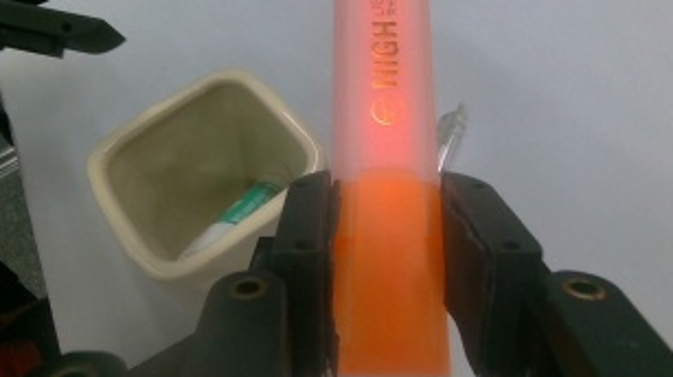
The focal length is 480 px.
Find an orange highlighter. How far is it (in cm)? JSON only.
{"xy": [391, 318], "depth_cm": 8.1}
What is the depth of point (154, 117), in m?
0.204
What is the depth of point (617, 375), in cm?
5.1
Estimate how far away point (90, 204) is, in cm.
31.9
